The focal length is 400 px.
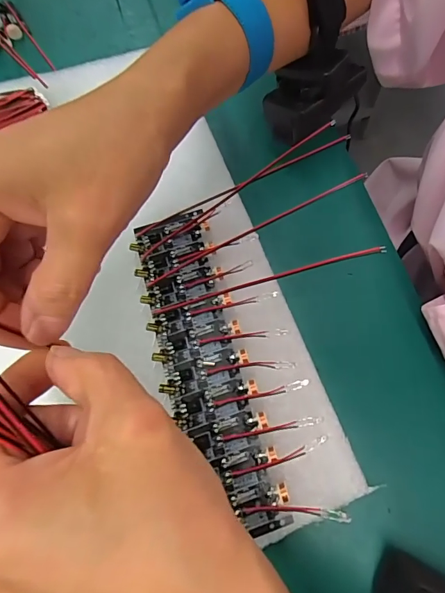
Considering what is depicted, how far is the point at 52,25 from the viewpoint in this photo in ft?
1.02

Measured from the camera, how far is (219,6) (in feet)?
0.51

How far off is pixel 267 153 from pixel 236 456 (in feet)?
0.59

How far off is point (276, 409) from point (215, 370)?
37mm

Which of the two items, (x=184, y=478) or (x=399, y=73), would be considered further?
(x=399, y=73)

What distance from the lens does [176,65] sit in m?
0.14

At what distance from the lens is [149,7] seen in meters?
0.31

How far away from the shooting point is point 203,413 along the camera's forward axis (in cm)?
21.3

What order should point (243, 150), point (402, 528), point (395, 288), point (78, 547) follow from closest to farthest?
point (78, 547) → point (402, 528) → point (395, 288) → point (243, 150)

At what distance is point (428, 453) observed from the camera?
21.1cm

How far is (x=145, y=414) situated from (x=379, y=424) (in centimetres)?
14.5

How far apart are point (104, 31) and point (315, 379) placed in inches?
12.12

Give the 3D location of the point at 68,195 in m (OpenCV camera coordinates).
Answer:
(-0.048, -0.033, 0.133)

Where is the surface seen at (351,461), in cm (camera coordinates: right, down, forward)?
(6.4, 7.8, 20.5)

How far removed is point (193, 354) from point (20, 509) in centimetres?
11.3

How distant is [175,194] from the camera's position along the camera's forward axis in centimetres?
24.6

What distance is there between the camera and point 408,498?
206 mm

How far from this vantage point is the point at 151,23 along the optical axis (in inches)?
12.16

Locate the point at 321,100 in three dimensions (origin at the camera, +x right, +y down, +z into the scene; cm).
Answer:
(5.7, -11.4, 21.6)

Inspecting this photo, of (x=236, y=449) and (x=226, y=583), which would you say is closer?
(x=226, y=583)

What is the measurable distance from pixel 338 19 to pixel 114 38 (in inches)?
7.90

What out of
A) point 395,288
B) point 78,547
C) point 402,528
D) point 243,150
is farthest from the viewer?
point 243,150

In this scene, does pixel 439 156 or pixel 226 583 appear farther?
pixel 439 156
